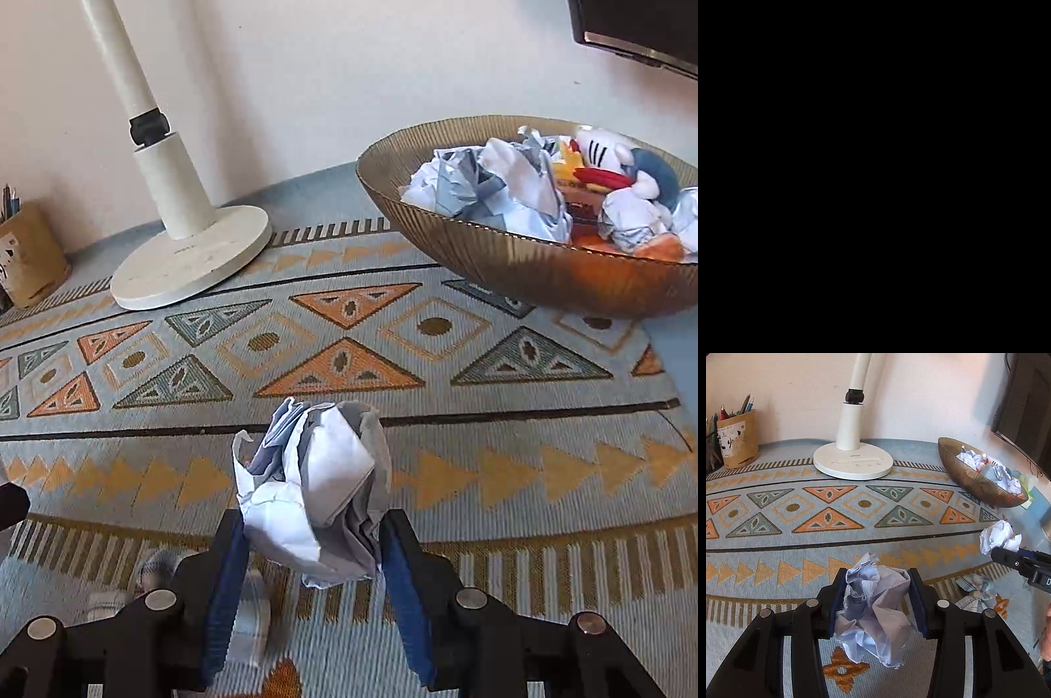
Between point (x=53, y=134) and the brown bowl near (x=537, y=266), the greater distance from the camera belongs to point (x=53, y=134).
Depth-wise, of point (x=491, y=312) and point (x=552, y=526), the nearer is point (x=552, y=526).
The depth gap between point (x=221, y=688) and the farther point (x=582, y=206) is 10.7 cm.
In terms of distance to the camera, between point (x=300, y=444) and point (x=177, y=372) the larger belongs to point (x=177, y=372).
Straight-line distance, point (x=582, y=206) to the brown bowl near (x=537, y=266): 10.4 cm.
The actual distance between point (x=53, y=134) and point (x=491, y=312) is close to 49.9 cm.
